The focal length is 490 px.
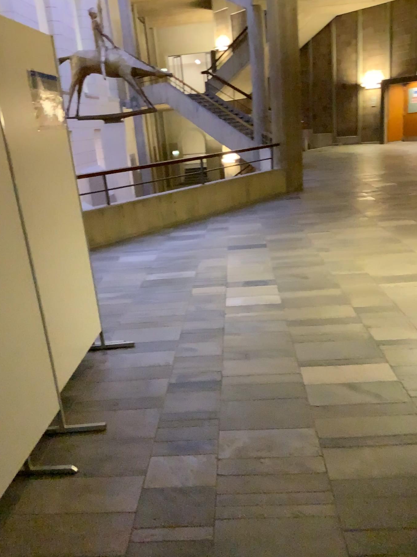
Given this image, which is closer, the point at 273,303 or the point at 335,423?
the point at 335,423

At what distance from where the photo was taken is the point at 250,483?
1.98 metres

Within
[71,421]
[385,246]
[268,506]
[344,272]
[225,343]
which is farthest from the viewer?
[385,246]

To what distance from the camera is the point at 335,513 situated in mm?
1791

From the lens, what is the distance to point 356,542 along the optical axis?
1.66 meters

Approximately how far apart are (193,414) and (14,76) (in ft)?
6.01

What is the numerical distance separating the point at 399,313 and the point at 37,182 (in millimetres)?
2526

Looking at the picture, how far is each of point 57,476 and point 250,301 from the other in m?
2.16

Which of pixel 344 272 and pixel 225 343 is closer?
pixel 225 343

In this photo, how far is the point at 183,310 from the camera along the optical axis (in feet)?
12.7

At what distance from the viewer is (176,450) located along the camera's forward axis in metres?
2.21

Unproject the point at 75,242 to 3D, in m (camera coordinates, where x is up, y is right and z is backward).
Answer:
(0.23, -0.82, -3.03)

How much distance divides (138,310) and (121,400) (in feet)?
4.44

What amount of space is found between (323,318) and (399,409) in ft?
3.90

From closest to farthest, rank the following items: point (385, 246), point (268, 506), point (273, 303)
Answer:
1. point (268, 506)
2. point (273, 303)
3. point (385, 246)

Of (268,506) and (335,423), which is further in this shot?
(335,423)

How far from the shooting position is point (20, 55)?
7.67 feet

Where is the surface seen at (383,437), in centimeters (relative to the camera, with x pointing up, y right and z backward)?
(-70, 77, -218)

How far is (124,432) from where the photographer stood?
237 centimetres

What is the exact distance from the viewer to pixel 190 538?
1746 mm

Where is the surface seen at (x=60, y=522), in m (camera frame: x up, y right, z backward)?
(-0.92, -0.56, -1.86)

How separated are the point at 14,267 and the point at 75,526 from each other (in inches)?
41.4

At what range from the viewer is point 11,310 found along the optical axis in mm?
2018
